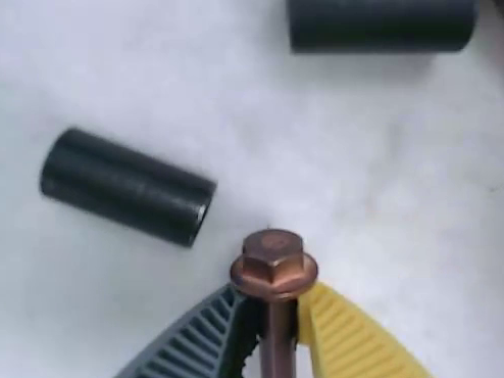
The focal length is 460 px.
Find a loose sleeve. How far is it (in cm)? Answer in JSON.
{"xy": [127, 185], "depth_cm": 10.0}
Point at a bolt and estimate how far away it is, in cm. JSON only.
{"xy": [273, 266], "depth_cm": 10.4}
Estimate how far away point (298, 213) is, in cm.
11.7
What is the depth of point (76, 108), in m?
0.107
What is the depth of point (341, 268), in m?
0.124
